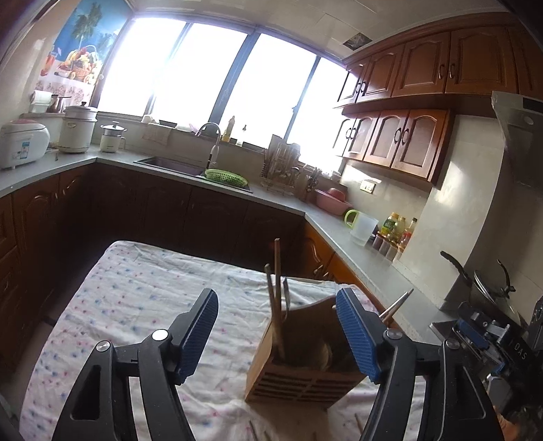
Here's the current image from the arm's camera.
How far off is the dish rack at column 281, row 167 from whoever took this picture?
(1) 7.6 feet (2) 5.3 feet
(2)
What depth does the camera see the sink at column 176, row 164 at?
(1) 4.5 feet (2) 6.7 feet
(1)
distance camera the plastic jug at column 362, row 229
(1) 2.6 feet (2) 3.8 feet
(2)
Looking at this photo, what's the depth of the cloth-covered table at column 134, row 297?
(1) 0.6 feet (2) 1.1 feet (3) 2.0 feet
(2)
